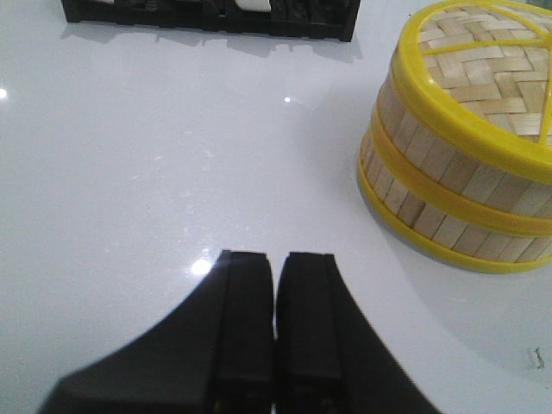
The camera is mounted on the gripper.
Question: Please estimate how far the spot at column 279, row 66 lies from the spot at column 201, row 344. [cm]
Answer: Around 53 cm, point to point.

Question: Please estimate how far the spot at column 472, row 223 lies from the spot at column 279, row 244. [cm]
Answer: Around 16 cm, point to point.

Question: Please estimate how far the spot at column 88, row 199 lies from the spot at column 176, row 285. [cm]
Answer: Around 12 cm, point to point.

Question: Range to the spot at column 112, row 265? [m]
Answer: Close to 0.34 m.

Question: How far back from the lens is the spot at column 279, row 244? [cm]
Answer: It's 37 cm away.

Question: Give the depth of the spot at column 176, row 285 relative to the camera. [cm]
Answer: Looks like 33 cm.

